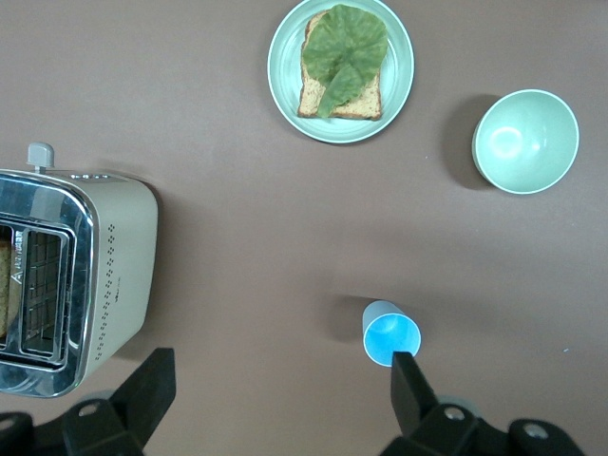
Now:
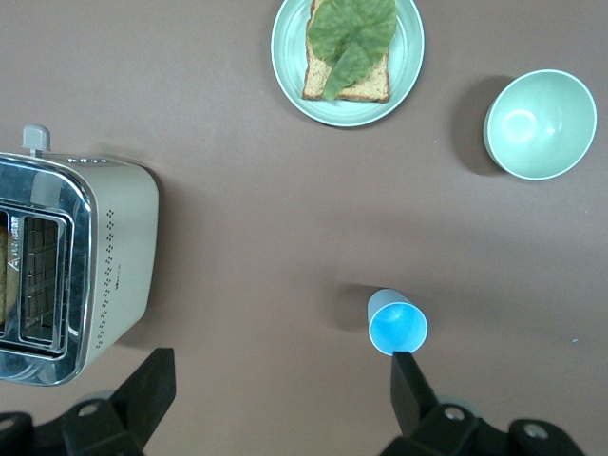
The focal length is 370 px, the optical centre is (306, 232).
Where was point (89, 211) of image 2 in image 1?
[91, 225]
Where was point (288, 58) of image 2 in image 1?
[284, 78]
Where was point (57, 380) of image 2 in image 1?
[55, 392]
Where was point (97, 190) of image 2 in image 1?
[99, 205]
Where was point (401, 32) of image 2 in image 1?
[392, 54]
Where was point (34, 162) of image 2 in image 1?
[37, 179]
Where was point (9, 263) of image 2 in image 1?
[12, 276]
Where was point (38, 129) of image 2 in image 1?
[43, 147]
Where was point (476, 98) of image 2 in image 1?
[464, 115]
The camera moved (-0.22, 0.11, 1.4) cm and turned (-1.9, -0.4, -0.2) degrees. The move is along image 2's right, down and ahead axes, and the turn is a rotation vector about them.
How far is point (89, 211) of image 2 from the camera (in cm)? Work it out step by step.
Same point in image 1: (91, 225)
Lens distortion: small
Without the rotation = (91, 225) rotated by (1.9, 0.4, 0.2) degrees = (94, 212)
Parallax in x = 94 - 89 = 5 px, too small to triangulate
Depth by eye: about 36.8 cm
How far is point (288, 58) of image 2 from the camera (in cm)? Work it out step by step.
Same point in image 1: (284, 78)
Lens distortion: small
Without the rotation = (284, 78) rotated by (1.9, 0.4, 0.2) degrees = (287, 63)
Parallax in y = 63 - 58 = 5 px, too small to triangulate
Depth by eye: about 49.7 cm
